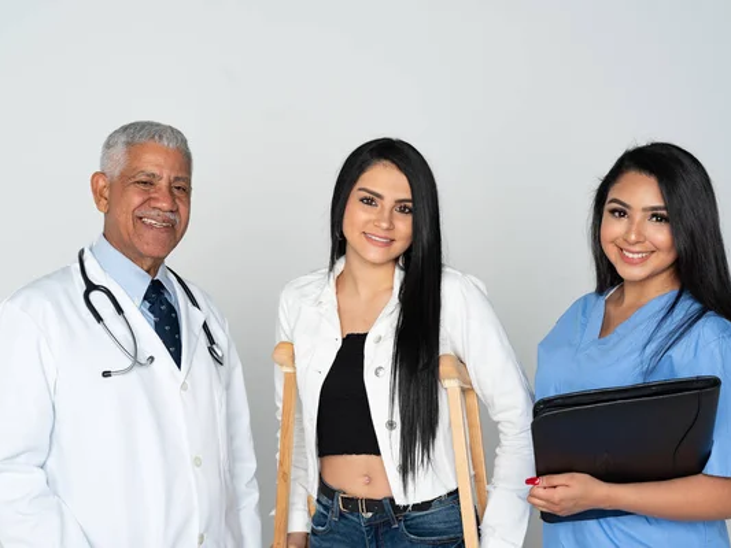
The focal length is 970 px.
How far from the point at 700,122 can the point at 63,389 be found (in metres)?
3.58

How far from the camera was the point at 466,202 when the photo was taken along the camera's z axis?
16.1 feet

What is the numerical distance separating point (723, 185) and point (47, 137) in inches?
134

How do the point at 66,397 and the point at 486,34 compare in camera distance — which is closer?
the point at 66,397

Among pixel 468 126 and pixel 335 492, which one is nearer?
pixel 335 492

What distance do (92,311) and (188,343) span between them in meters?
0.34

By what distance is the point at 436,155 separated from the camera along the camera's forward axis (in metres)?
4.97

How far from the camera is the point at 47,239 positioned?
4.76 metres

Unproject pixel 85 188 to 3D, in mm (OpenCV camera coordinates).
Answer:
(-1378, -422, 4784)

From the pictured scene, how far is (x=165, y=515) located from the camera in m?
2.79

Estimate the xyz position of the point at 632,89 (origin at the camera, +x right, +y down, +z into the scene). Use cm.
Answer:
(137, -95, 498)

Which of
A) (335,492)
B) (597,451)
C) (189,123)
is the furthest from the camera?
(189,123)

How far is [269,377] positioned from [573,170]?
1869mm

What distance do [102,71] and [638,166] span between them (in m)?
2.90

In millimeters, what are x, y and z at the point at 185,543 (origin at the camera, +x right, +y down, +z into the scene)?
(-526, 790, 2847)

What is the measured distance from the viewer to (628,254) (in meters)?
2.88

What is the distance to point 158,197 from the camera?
294 centimetres

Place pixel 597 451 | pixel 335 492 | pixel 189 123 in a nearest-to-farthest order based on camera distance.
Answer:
pixel 597 451 → pixel 335 492 → pixel 189 123

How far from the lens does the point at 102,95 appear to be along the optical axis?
4761 millimetres

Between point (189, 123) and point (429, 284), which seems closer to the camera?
point (429, 284)

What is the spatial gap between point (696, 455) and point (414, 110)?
2.78 meters

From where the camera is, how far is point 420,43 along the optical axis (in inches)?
196

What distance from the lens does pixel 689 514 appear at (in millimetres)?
2637
